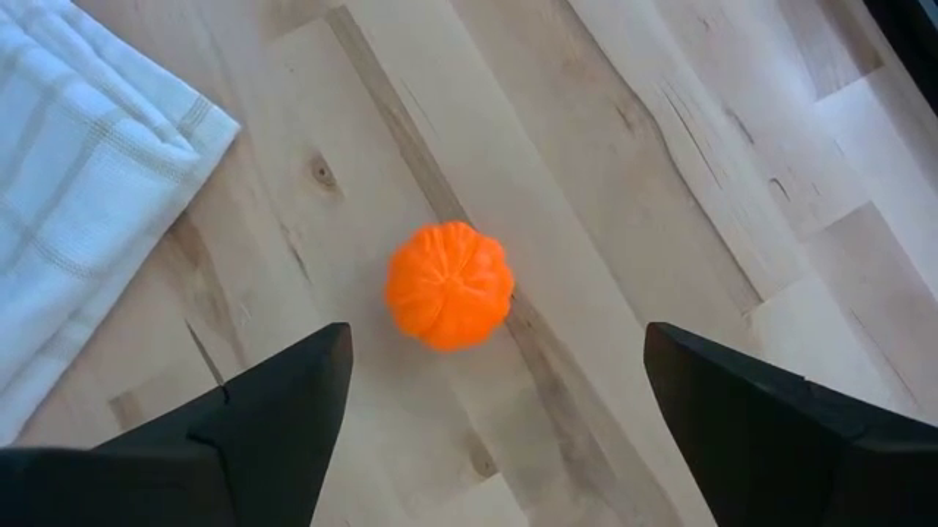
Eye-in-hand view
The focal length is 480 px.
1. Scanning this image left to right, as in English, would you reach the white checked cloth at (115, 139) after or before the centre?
before
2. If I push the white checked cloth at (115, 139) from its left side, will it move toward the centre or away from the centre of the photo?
toward the centre
